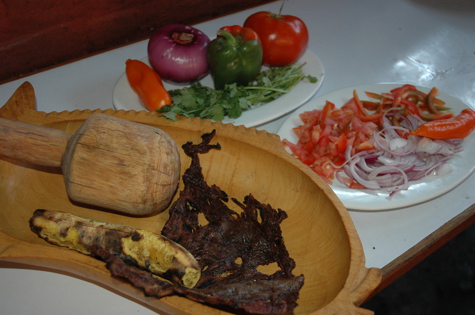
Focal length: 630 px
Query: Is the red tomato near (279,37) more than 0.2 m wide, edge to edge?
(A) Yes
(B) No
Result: B
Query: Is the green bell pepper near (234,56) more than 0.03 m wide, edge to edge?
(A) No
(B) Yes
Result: B
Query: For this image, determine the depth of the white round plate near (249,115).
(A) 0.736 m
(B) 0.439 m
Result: A
